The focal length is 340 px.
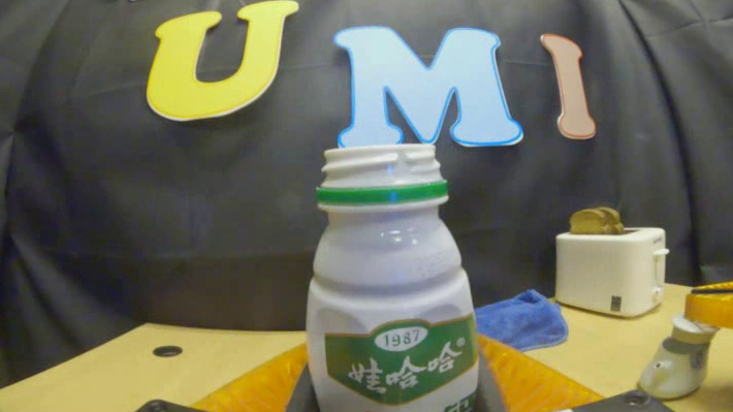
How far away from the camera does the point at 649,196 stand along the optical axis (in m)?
0.66

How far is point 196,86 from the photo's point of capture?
1.916 feet

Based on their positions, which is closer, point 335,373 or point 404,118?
point 335,373

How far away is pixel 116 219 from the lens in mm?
572

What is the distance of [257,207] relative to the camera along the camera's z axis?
59.2 cm

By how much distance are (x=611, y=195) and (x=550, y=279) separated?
290mm

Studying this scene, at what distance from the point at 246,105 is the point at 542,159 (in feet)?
2.07

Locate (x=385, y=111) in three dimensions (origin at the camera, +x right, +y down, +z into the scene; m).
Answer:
(0.035, -0.207, 0.609)

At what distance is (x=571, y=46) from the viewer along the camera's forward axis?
65.1 cm

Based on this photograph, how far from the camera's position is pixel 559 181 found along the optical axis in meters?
0.64

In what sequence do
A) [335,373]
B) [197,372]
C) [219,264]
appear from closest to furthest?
[335,373] < [197,372] < [219,264]

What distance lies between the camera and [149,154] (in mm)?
579

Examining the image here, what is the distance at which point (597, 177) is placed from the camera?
64.5 cm

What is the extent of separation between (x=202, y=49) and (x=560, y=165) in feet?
2.79

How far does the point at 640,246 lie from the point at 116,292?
1.07 m

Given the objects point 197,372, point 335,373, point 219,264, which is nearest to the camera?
point 335,373

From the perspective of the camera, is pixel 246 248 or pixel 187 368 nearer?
pixel 187 368

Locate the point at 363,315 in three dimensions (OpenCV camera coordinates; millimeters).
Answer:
(-1, 33, 83)

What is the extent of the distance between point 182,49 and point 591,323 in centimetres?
104.7

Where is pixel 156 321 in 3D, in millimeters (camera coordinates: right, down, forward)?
(-472, 294, 586)

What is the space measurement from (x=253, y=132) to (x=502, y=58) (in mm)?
571

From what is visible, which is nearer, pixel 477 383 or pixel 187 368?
pixel 477 383

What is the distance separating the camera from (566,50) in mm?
650
